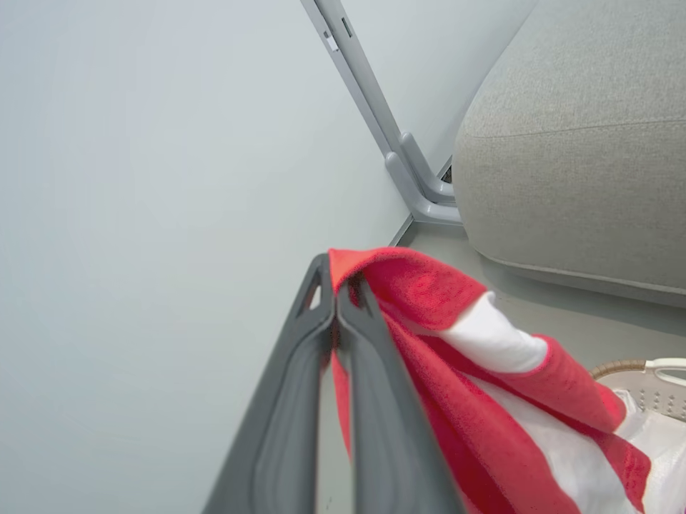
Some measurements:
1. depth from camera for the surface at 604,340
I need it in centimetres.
Roughly 49.4 centimetres.
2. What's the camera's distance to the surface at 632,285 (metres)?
It's roughly 0.442 metres from the lens.
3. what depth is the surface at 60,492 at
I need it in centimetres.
Close to 47.2 centimetres.
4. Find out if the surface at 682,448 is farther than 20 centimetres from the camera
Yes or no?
yes
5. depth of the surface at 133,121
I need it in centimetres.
I'd estimate 45.8 centimetres.
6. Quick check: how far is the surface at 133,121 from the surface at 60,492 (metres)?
Roughly 0.562 metres.
